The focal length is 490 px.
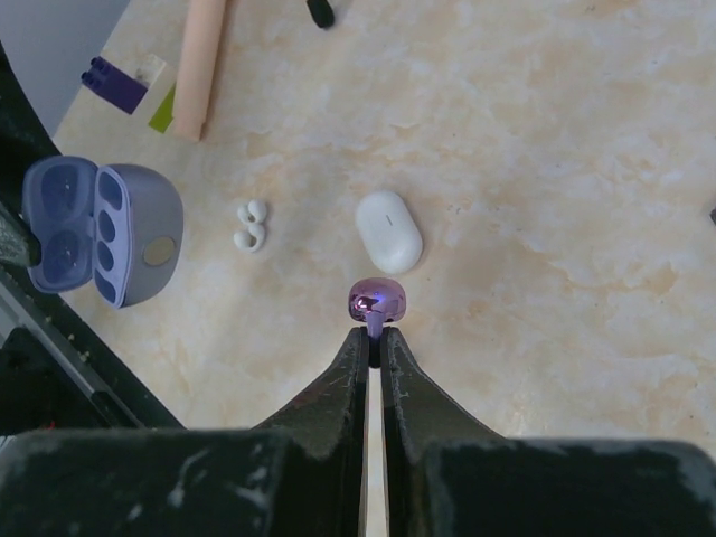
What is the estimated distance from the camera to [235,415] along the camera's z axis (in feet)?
1.302

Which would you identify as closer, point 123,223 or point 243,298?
point 123,223

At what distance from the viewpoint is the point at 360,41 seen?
43.0 cm

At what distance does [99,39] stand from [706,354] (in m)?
0.770

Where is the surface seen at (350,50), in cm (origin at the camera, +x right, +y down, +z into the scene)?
(-0.6, -19.4, 43.3)

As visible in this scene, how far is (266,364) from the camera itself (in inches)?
15.55

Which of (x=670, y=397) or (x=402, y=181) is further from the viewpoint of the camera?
(x=402, y=181)

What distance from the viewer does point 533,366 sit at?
0.978ft

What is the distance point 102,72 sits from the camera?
460 millimetres

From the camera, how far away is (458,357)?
322mm

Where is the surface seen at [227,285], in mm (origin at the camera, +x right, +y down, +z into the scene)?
(-114, 15, 434)

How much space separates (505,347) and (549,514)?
294mm

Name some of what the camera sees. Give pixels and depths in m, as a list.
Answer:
- table [610,101]: 0.315 m
- open purple charging case [100,229]: 0.207 m

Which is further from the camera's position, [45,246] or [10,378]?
[10,378]

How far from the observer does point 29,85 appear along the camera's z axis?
2.104 feet

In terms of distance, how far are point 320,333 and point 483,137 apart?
0.193 meters

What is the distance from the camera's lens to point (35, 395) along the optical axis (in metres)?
0.476

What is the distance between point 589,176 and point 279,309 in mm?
254
